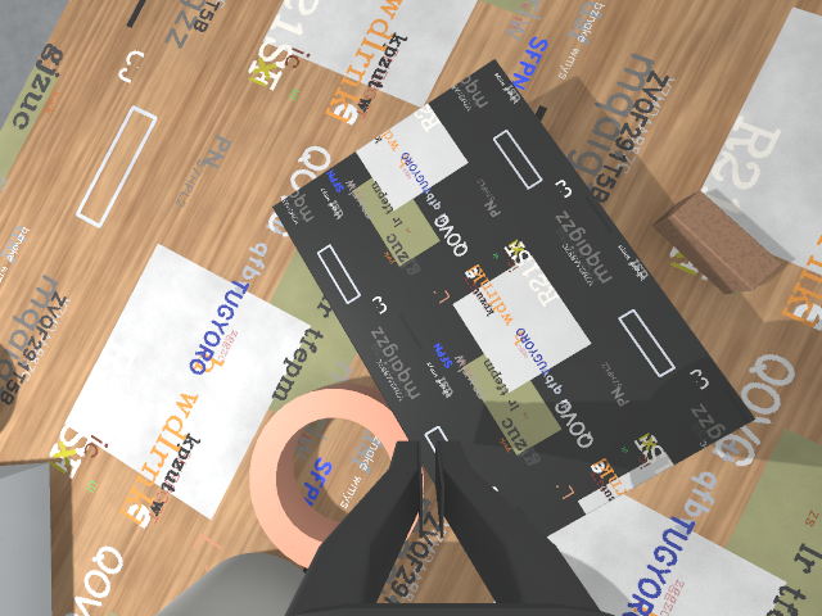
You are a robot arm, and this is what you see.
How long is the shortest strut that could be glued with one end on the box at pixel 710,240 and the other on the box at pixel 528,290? 5.2 cm
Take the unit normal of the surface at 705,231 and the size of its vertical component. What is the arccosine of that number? 0°
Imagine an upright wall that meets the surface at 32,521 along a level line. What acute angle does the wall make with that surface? 0°
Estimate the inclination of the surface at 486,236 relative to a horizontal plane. 0°
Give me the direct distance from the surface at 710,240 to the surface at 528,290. 12.4 cm
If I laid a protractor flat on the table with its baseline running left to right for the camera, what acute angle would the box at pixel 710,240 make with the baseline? 48°
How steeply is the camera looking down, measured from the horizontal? 82°
